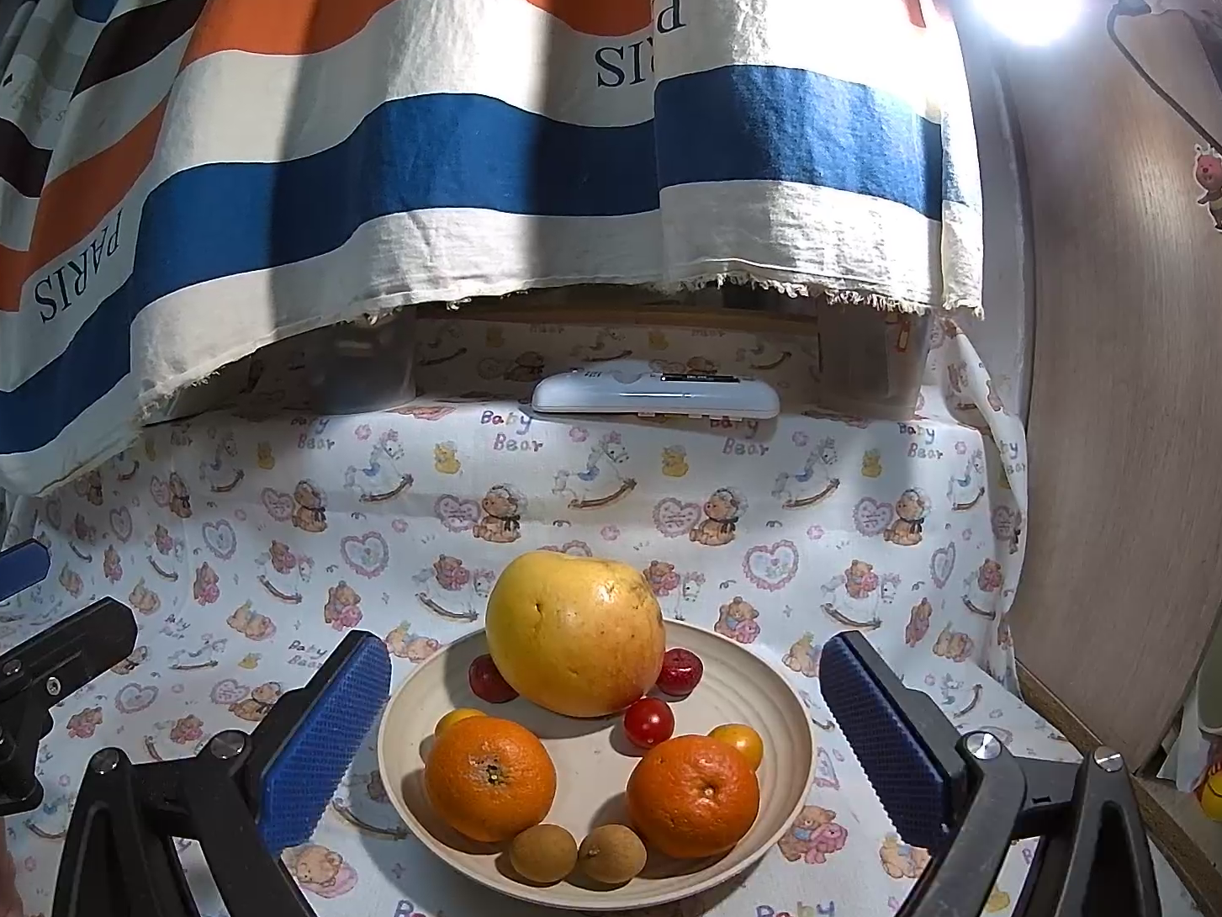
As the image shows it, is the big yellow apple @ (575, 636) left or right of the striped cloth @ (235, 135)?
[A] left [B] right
[B]
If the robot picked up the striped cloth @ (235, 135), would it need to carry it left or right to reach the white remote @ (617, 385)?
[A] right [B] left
[A]
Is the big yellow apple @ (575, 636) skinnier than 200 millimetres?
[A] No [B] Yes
[B]
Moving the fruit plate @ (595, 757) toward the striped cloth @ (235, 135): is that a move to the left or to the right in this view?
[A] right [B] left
[B]
